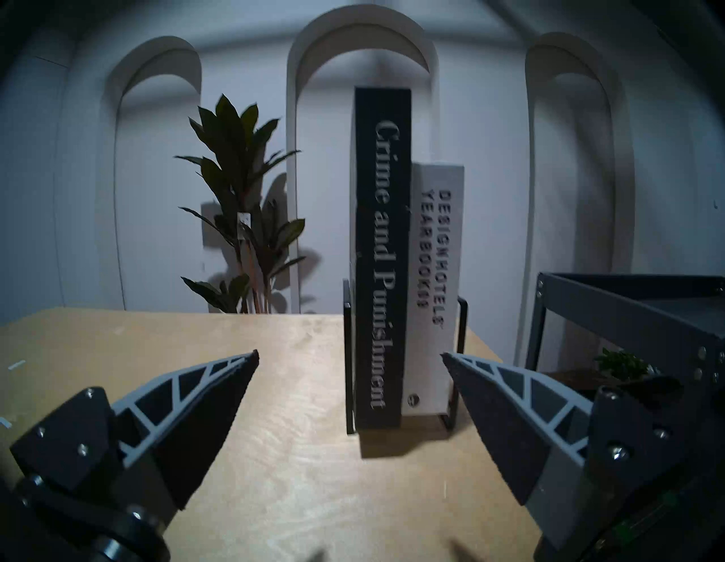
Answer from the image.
Give the depth of the white book at pixel 436,184 relative to the camera.
A) 13.4 cm
B) 21.1 cm

B

How far should the jaws open to grab the taller dark book at pixel 381,119?
A) 9.1 cm
B) 2.0 cm
C) 4.2 cm

C

What's the depth to the taller dark book at pixel 381,119?
A) 38.8 cm
B) 8.8 cm
C) 18.5 cm
D) 81.3 cm

C

length the taller dark book at pixel 381,119 please
A) 26.5 cm
B) 43.0 cm

A

